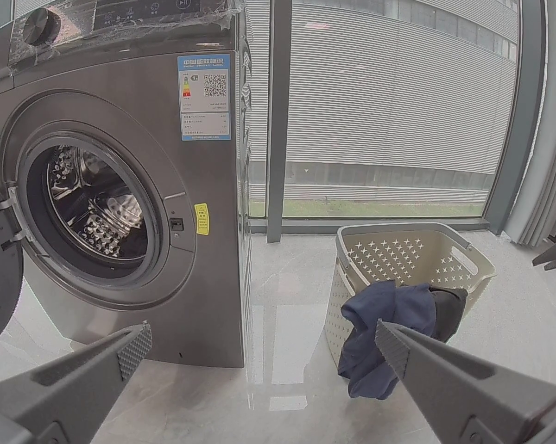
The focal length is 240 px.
[request] How far does the drum @ (93, 207) lie from the point of view of this shot, in centimetres?
[reply] The camera sees the drum @ (93, 207) at a depth of 63.6cm.
[request] What's the depth of the machine @ (121, 157) in this frame, in centimetres?
[reply] The photo places the machine @ (121, 157) at a depth of 30.9cm.
[request] So how far away from us is pixel (143, 384) in this picture, in centimetres?
[reply] The photo places pixel (143, 384) at a depth of 51.8cm.
[request] What's the camera depth reading for pixel (128, 31), in centimetres?
[reply] From the viewpoint of this photo, pixel (128, 31) is 21.0cm away.
[request] Could you figure out which of pixel (368, 311) and pixel (357, 61) is farther away?
[reply] Of pixel (368, 311) and pixel (357, 61), the more distant from the viewpoint is pixel (357, 61).
[request] So is pixel (408, 163) further from the camera than 260cm, would you say?
[reply] no
[request] Between pixel (128, 31) and the machine @ (121, 157), how far is it, in centimetres?
[reply] The distance from the machine @ (121, 157) to pixel (128, 31) is 18.0cm.
